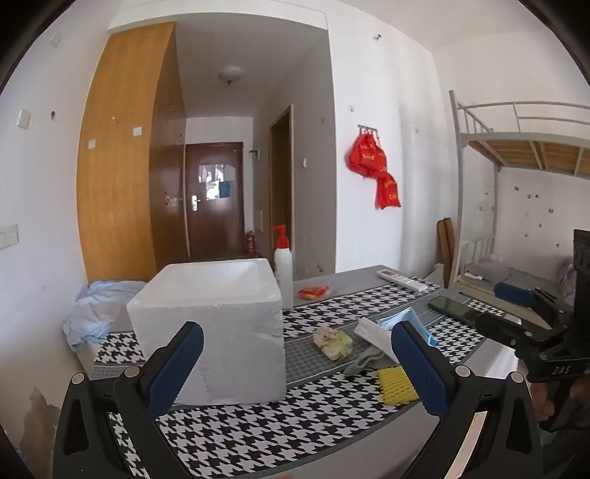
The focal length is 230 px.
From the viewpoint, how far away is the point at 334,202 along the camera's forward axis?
5.262ft

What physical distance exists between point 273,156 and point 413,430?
298.9 centimetres

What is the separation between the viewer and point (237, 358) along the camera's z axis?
23.4 cm

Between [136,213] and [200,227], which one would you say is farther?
[200,227]

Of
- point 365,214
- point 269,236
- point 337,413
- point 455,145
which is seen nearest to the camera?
point 337,413

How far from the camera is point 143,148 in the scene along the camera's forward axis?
1060 mm

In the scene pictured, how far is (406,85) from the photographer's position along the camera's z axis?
5.150 feet

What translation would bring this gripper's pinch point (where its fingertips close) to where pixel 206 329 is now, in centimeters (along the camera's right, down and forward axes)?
(-9.5, 4.2, 8.6)

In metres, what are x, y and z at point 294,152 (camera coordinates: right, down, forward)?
(-0.024, -1.040, 2.111)

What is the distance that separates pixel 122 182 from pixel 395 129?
83.83 inches

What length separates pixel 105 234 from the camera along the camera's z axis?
107.5 centimetres

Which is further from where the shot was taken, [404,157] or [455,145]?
[455,145]

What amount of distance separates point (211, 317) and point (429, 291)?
2.040 feet

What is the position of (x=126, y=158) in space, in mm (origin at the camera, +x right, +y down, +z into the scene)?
(-1070, -615, 1026)

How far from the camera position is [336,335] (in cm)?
38.7

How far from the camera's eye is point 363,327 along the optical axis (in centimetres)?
40.0

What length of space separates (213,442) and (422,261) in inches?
94.26

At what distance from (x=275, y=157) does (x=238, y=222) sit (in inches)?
59.80

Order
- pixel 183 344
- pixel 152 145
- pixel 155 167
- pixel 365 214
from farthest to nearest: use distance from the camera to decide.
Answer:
pixel 365 214 > pixel 155 167 > pixel 152 145 > pixel 183 344

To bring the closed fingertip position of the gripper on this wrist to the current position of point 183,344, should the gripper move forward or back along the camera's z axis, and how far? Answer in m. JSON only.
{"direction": "back", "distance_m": 0.045}

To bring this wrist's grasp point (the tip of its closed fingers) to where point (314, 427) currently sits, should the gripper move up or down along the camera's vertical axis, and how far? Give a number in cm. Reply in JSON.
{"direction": "down", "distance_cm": 17.6}

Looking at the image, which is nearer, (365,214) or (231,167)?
(365,214)

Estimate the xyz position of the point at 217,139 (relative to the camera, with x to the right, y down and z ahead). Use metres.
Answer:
(-1.366, -2.014, 3.364)

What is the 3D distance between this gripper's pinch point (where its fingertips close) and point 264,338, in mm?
123

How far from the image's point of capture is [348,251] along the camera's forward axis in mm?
1696

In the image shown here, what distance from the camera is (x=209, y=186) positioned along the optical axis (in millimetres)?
3519

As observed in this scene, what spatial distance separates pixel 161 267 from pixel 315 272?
1.276 m
